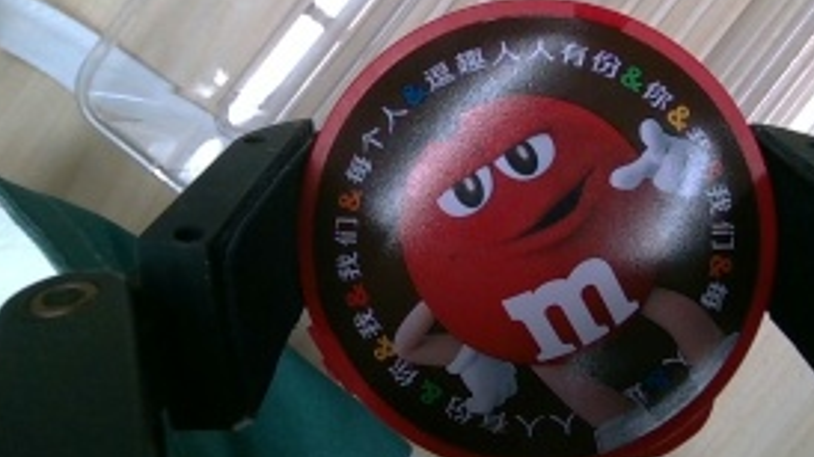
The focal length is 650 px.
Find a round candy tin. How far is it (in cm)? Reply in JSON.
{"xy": [536, 235], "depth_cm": 8.8}
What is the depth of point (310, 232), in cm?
9.0
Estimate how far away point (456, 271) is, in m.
0.088
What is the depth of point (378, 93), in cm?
8.9
